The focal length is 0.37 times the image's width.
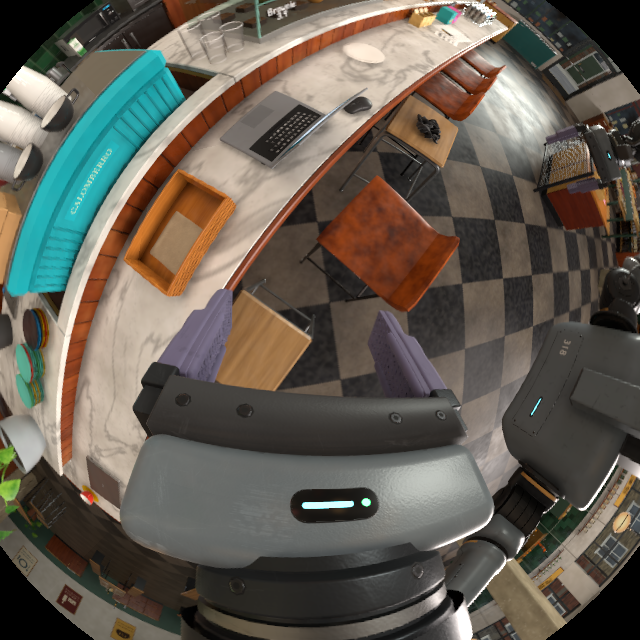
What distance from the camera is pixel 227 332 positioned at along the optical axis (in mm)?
138

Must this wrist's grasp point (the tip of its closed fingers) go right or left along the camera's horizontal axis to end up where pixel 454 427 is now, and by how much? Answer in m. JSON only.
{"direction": "right", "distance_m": 0.054}

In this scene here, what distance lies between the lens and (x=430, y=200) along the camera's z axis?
1.56 m

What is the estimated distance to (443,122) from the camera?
2.497 ft

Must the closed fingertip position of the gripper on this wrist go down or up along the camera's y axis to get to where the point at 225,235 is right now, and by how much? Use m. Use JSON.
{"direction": "up", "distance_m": 0.240}

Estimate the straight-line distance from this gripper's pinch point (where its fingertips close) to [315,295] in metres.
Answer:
1.42

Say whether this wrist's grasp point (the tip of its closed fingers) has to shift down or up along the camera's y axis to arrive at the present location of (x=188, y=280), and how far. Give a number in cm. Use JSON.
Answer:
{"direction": "up", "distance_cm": 11.3}

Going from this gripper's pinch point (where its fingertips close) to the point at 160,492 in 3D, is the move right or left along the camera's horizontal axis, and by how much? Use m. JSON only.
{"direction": "left", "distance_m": 0.022}

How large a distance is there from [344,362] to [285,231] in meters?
0.99

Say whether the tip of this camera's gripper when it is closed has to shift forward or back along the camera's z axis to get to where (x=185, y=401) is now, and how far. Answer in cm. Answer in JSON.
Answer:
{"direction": "back", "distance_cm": 10.0}

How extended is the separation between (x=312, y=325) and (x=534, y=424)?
3.151ft

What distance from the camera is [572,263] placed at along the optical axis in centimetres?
186.1

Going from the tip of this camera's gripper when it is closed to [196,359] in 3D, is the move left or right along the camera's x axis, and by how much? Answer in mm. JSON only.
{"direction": "left", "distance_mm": 38}

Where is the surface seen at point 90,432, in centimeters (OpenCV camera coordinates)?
(-105.4, 51.7, 62.2)

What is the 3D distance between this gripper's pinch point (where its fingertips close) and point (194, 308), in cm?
59.0

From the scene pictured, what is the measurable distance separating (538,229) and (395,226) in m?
2.47

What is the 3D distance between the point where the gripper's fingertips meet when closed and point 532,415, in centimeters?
46.0

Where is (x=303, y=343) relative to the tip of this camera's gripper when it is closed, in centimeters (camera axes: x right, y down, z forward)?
(-4.8, 8.4, 67.7)

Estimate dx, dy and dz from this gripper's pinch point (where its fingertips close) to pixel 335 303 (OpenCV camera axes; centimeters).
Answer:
(11.5, -11.0, 143.2)

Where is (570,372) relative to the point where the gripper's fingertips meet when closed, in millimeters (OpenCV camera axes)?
(471, 98, 95)
